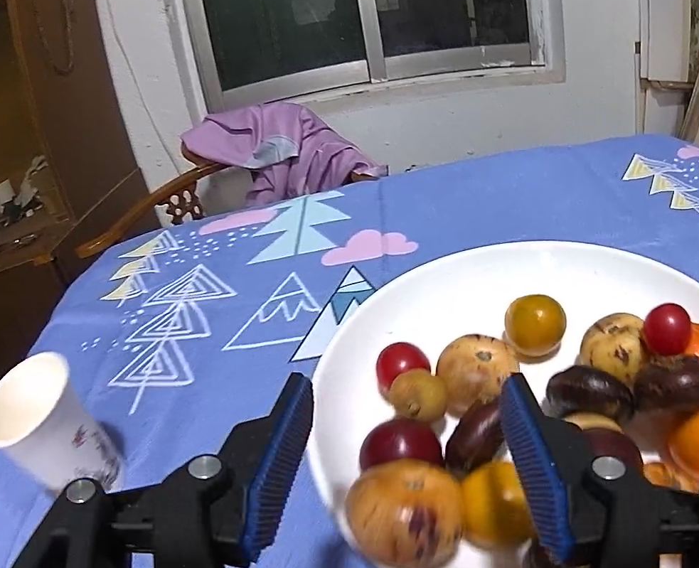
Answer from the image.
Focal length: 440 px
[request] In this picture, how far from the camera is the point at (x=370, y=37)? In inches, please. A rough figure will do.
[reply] 47 in
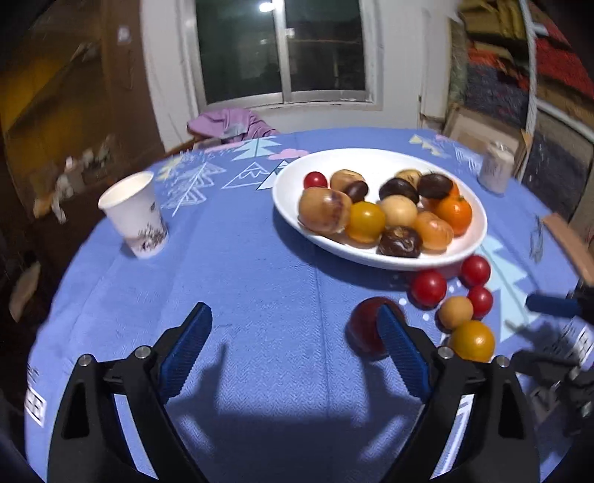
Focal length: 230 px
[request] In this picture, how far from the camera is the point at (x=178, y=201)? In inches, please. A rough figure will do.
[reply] 13 in
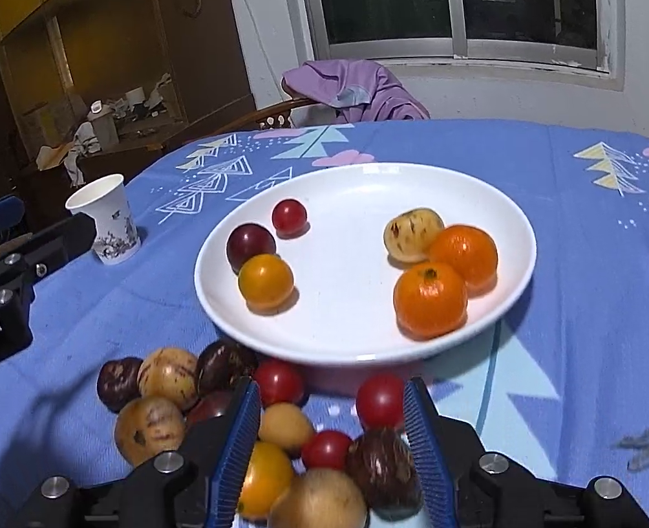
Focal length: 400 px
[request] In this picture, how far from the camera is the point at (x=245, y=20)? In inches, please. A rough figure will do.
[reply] 51 in
